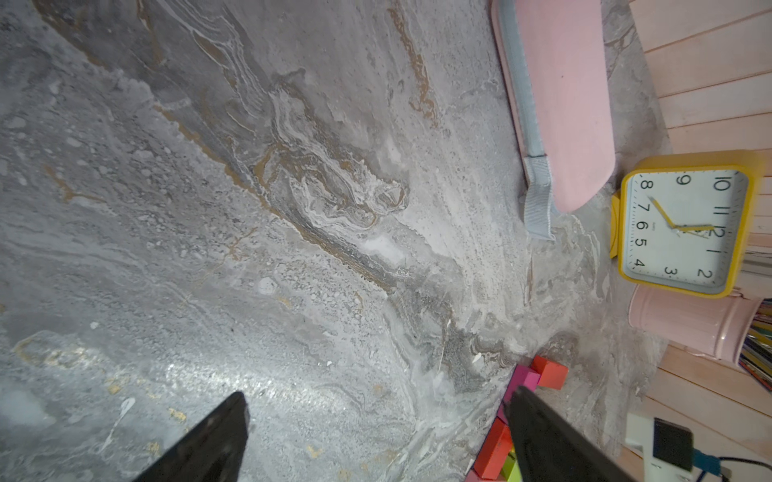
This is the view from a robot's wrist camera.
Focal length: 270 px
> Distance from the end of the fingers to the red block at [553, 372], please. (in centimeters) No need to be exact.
32
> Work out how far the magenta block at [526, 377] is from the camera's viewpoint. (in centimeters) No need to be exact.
30
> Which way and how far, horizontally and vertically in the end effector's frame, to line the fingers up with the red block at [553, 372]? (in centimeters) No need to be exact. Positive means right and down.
21, 18
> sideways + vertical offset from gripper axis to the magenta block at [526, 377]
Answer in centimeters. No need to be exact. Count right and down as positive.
16, 17
